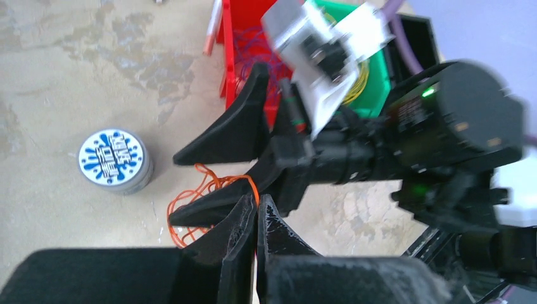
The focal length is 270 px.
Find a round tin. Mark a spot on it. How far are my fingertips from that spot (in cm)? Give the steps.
Where the fingertips would meet: pixel (258, 200), depth ≈ 14.8 cm
Round tin: pixel (114, 159), depth ≈ 27.6 cm
Forward = object depth - fingertip depth = 27.6 - 14.8 = 12.8 cm
Right of the fingertips ≈ -15.3 cm
Down from the fingertips ≈ -2.0 cm
Distance = √(forward² + right² + down²) = √(12.8² + (-15.3)² + (-2.0)²) = 20.0 cm
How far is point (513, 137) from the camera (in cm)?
14.9
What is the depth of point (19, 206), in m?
0.299
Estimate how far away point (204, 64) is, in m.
0.405
